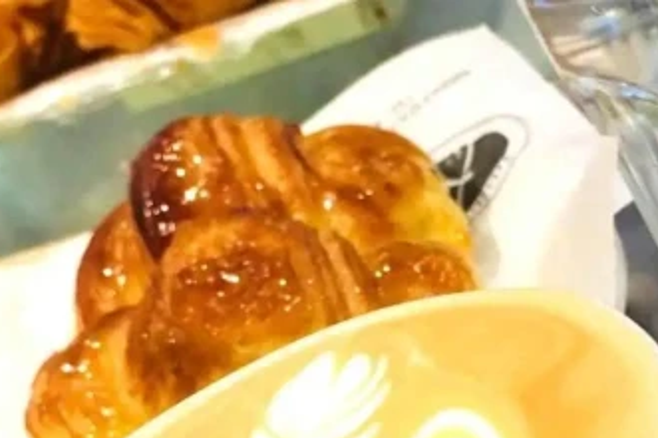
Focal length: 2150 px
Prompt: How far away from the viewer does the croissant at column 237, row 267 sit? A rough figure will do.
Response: approx. 360 mm

